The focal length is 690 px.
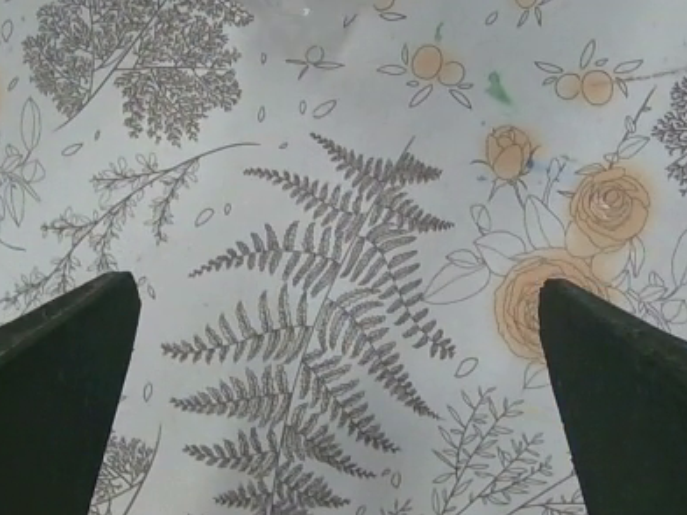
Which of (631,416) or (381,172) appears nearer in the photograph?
(631,416)

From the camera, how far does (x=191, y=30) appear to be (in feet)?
0.841

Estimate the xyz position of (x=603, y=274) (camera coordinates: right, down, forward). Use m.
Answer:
(0.090, 0.006, 0.238)

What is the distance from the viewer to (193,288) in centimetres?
25.4

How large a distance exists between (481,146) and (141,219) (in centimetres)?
12.8

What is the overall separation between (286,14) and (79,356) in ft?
0.562

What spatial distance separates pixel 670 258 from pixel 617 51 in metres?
0.075

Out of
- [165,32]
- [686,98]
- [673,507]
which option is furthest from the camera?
[165,32]

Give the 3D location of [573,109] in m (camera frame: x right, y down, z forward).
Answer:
(0.082, -0.052, 0.240)

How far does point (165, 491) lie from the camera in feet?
0.831

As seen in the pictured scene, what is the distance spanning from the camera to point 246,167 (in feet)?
0.829

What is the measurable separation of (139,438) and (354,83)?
15.2cm

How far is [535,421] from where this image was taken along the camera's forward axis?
0.239 metres

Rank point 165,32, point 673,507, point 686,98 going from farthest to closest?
point 165,32, point 686,98, point 673,507

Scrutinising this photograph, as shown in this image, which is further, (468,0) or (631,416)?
(468,0)

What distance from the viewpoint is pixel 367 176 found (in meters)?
0.248

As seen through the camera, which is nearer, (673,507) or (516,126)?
(673,507)

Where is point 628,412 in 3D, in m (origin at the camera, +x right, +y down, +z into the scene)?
(0.043, 0.023, 0.104)

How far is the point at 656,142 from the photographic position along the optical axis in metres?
0.237

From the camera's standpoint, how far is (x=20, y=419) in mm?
101

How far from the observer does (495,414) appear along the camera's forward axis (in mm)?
241

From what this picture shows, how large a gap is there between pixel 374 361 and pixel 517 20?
13.3 cm

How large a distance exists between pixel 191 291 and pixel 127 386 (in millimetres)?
42
